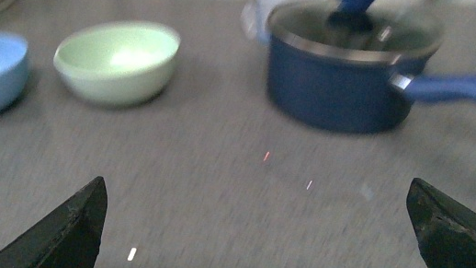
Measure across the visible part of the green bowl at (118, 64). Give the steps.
Physical span ≈ 12.5 cm
Endpoints: (53, 64), (175, 64)
Apparent span = 175 - 53 = 122 px
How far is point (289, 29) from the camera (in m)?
0.355
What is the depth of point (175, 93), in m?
0.431
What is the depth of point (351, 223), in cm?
27.1
